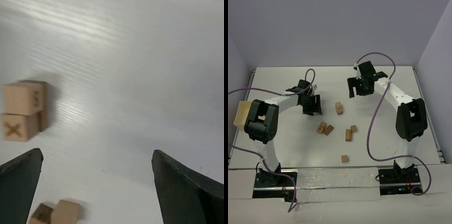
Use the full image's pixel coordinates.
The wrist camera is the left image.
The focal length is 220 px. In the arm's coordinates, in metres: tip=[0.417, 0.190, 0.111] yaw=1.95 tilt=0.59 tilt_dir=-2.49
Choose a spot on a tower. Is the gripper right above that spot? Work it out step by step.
Tower: pixel (23, 109)
Where the gripper would land: (116, 115)
Gap right in the image ≈ -0.089 m
Gap up in the image ≈ 0.014 m
Image right, in the arm's axes = (cos(yaw), sin(yaw)) = (cos(1.95), sin(1.95)) = (-0.370, 0.929)
Image up, in the arm's axes = (-sin(yaw), cos(yaw)) = (-0.929, -0.370)
Move = gap right · image right + gap up · image up = -0.089 · (-0.370, 0.929) + 0.014 · (-0.929, -0.370) = (0.020, -0.088) m
Goal = tip + move = (0.417, 0.190) + (0.020, -0.088) = (0.437, 0.102) m
Length of the move = √(0.020² + (-0.088)²) = 0.090 m
Lined up (within 0.02 m)? 0.090 ≥ 0.02, so no
